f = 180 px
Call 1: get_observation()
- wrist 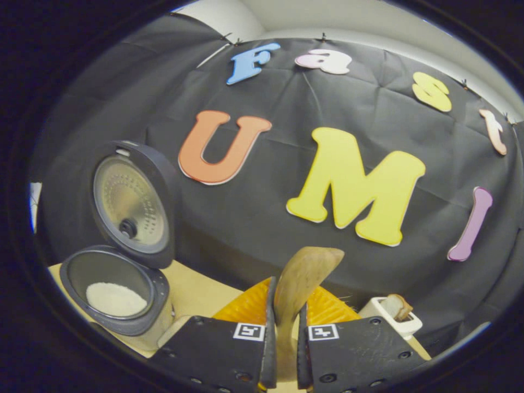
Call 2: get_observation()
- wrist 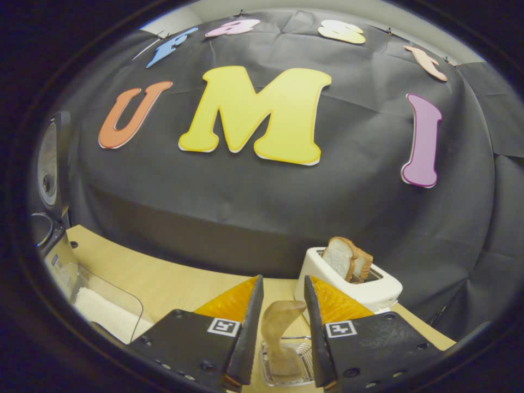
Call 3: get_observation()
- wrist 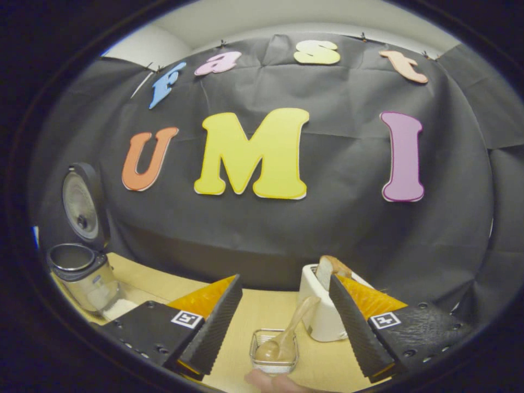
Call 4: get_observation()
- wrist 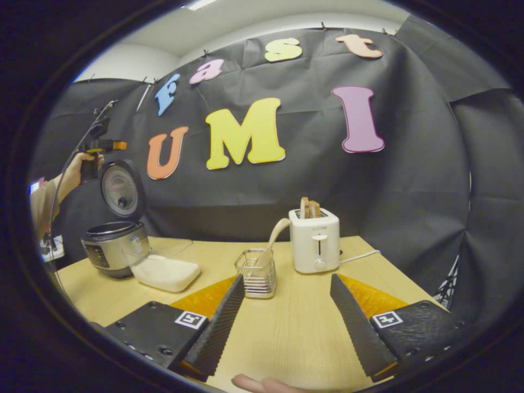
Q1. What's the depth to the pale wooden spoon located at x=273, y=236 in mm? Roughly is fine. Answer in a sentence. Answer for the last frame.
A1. I'd say 421 mm.

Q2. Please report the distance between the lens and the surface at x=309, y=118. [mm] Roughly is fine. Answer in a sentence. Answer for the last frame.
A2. I'd say 592 mm.

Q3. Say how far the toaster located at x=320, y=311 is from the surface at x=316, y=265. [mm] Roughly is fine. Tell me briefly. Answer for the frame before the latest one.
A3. Somewhere around 190 mm.

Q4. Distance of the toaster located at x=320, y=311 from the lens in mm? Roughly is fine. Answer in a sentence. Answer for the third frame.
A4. I'd estimate 238 mm.

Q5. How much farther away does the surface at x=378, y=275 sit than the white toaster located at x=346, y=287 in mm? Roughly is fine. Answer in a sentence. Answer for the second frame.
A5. Depth difference is 34 mm.

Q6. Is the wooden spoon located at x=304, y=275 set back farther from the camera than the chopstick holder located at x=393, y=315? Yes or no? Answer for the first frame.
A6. no

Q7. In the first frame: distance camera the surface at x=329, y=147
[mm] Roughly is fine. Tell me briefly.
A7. 482 mm.

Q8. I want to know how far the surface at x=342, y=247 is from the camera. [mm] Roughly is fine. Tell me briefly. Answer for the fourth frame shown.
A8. Close to 568 mm.

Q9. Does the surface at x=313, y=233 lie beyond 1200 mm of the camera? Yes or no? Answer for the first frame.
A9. no

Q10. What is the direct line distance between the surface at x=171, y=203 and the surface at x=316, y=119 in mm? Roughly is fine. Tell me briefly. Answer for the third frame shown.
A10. About 547 mm.

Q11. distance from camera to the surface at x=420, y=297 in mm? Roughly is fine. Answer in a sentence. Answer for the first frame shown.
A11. The surface at x=420, y=297 sits about 337 mm away.

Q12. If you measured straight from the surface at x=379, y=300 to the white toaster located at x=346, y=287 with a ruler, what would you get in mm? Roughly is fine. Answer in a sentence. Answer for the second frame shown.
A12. The distance is about 57 mm.

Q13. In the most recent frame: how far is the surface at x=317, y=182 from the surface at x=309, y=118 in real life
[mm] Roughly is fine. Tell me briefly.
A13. About 271 mm apart.

